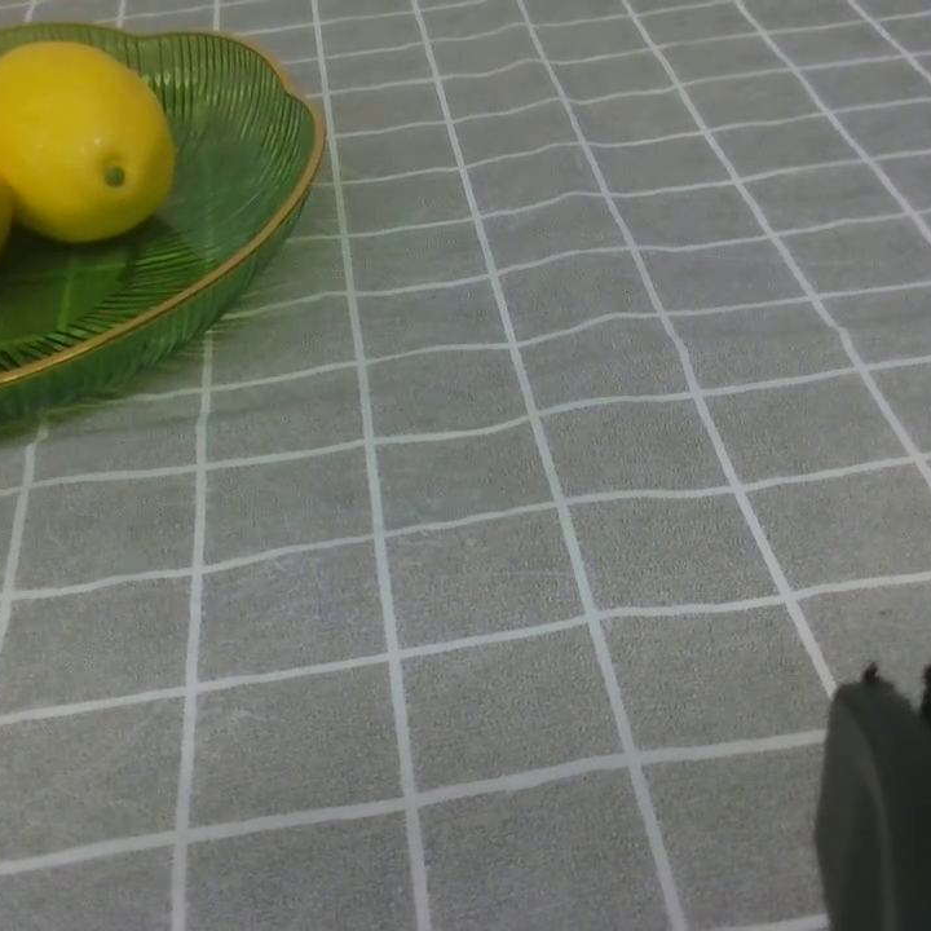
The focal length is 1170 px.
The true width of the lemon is 2.2 inches.
